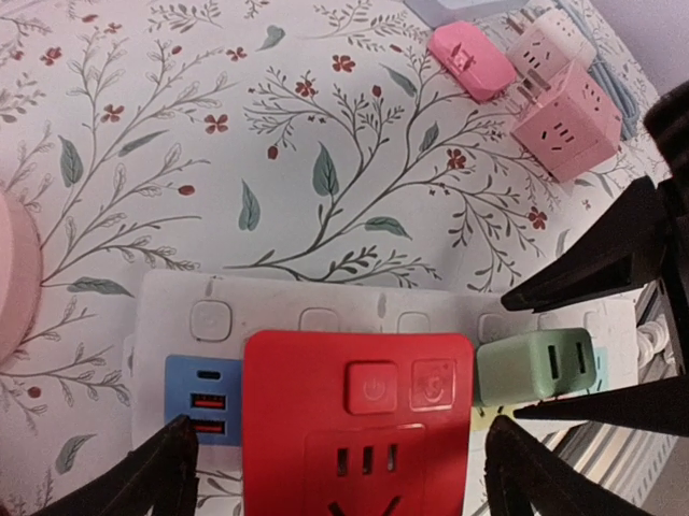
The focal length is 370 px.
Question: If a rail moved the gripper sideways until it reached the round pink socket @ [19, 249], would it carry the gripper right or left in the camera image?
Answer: left

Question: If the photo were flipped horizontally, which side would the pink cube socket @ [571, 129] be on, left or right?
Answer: left

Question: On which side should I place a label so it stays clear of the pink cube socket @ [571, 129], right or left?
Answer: left

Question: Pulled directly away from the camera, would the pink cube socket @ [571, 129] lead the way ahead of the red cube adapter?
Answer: yes

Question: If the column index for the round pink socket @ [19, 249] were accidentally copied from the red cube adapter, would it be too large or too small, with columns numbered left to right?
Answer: too large

